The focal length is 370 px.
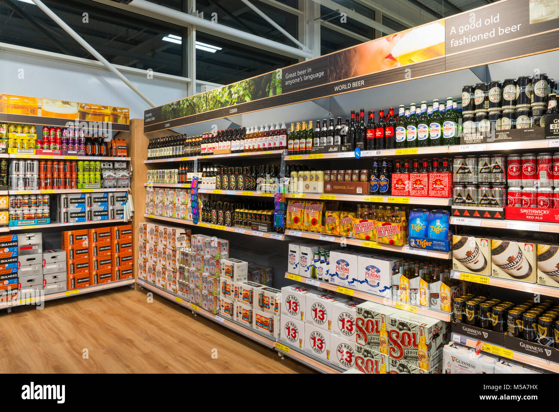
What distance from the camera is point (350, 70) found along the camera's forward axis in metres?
2.91

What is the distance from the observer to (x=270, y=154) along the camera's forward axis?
3.72m

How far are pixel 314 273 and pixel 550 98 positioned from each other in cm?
211

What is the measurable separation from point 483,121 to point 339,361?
6.71ft

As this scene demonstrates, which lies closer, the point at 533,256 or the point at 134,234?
the point at 533,256

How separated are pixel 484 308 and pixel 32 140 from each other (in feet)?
17.6

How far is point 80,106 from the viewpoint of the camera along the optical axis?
16.8ft

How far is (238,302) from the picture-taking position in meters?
3.87

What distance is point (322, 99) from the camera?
11.1 feet

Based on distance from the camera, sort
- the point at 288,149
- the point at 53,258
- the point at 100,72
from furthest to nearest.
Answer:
the point at 100,72 > the point at 53,258 > the point at 288,149

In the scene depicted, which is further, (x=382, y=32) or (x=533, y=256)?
(x=382, y=32)

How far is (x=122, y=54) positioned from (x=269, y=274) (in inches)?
174

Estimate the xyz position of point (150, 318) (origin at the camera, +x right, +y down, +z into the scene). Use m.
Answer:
(-1.57, 1.37, 4.47)

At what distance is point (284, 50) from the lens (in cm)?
759

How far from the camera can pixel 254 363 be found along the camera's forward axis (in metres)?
3.40

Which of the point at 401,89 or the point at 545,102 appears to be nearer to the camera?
the point at 545,102

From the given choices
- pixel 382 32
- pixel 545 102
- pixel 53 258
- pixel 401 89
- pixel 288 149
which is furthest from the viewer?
pixel 382 32

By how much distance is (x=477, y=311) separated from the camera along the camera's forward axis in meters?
2.33

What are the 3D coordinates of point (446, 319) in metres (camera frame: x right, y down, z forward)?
(1.11, 0.75, 2.44)

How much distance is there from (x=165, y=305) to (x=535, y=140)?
14.9 feet

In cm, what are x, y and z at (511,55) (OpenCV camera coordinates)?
(133, -86, 210)

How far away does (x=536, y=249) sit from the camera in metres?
2.13

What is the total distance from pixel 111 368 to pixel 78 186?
2890mm
